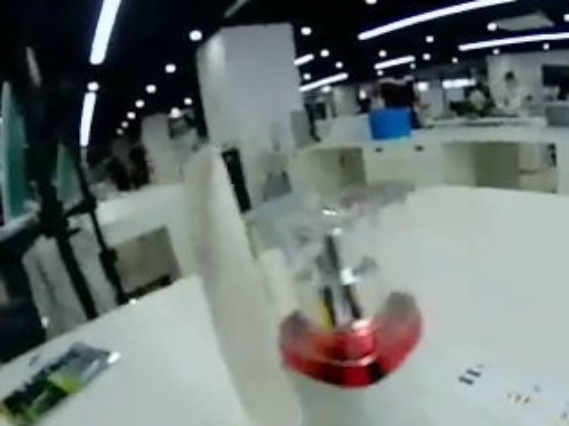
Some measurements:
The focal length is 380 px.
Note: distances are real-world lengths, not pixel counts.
What's the length of the vector from point (280, 156) to point (528, 349)?

Close to 13.5 ft.

Does point (268, 383) fall at a range of less than 0.3 ft from the camera?

Nope

Estimate depth: point (383, 74).

I'd say 17.1 ft.

Is point (358, 165) nearer to the camera than point (242, 47), or the other way round?

Point (358, 165), by the look of it.

